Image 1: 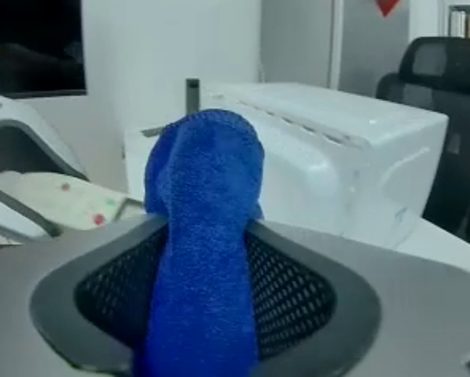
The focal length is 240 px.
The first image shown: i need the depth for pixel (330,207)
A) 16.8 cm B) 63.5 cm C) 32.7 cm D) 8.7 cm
C
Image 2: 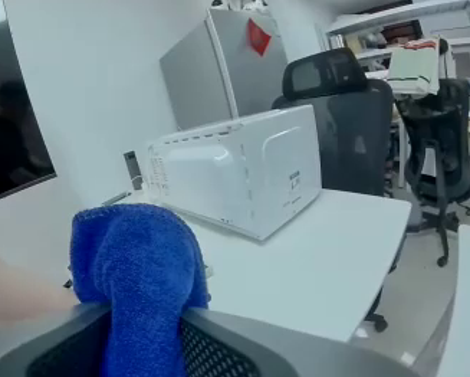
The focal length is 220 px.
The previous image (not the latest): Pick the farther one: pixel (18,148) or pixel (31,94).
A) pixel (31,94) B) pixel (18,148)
A
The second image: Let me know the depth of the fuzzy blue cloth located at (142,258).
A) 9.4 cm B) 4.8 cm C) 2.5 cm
A
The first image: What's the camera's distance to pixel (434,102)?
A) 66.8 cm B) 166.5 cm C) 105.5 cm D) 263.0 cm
A
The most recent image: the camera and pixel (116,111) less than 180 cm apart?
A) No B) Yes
B
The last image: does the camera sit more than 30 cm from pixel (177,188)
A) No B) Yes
B
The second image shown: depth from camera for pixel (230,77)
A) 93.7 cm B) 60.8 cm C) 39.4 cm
A
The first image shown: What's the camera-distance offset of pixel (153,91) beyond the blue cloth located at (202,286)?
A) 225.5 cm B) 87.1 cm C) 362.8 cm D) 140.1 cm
B
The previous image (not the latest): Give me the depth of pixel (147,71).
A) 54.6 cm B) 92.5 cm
B
